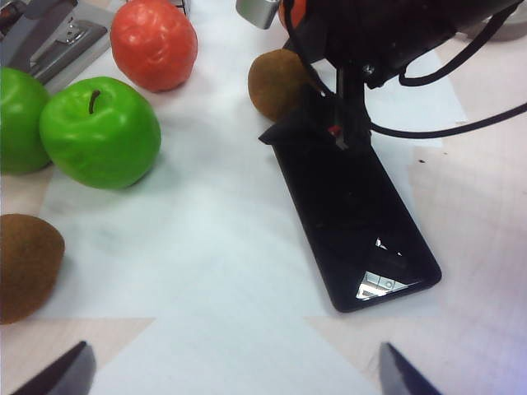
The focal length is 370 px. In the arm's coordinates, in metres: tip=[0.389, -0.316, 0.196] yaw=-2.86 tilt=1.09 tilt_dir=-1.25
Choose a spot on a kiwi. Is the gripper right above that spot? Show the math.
Kiwi: pixel (31, 244)
Spot straight below the gripper: below the picture
Offset right in the picture ≈ -0.147 m
Offset up in the picture ≈ 0.082 m
Picture right, in the arm's axes = (cos(yaw), sin(yaw)) = (cos(-2.86), sin(-2.86)) = (-0.961, -0.278)
Picture up, in the arm's axes = (-sin(yaw), cos(yaw)) = (0.278, -0.961)
Move = offset right × picture right + offset up × picture up = -0.147 × (-0.961, -0.278) + 0.082 × (0.278, -0.961) = (0.164, -0.038) m
Target = tip + move = (0.389, -0.316) + (0.164, -0.038) = (0.553, -0.354) m
Distance to move = √(0.164² + (-0.038)²) = 0.168 m
Lined up (within 0.02 m)? 0.168 ≥ 0.02, so no
